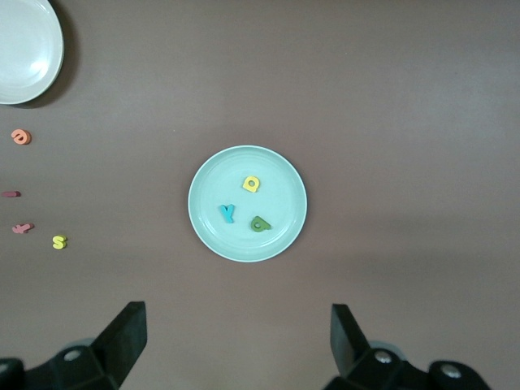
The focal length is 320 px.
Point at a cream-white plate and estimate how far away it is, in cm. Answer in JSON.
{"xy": [31, 36], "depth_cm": 51.2}
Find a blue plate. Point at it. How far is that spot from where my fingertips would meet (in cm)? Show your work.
Where the fingertips would meet: at (241, 310), depth: about 16.4 cm
Blue plate: at (230, 231), depth: about 55.5 cm
Ahead = object depth - fingertip depth = 55.5 - 16.4 = 39.1 cm
Right of the fingertips: about -4.5 cm
Down from the fingertips: about 0.2 cm
Straight-line distance = sqrt(ahead^2 + right^2 + down^2) = sqrt(39.1^2 + (-4.5)^2 + 0.2^2) = 39.4 cm
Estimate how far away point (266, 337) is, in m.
0.59
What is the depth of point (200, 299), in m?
0.58
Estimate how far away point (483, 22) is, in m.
0.49
